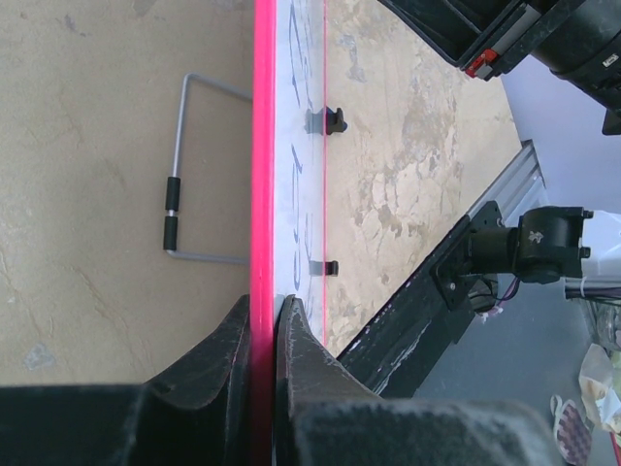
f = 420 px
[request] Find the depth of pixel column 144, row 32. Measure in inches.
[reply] Approximately 13 in.
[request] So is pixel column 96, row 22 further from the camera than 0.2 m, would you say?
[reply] Yes.
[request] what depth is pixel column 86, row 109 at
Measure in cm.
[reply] It's roughly 29 cm from the lens.
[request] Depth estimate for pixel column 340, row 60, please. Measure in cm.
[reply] 47 cm from the camera.
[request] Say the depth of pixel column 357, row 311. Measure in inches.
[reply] It's roughly 18 in from the lens.
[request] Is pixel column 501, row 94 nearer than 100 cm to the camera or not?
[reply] Yes.
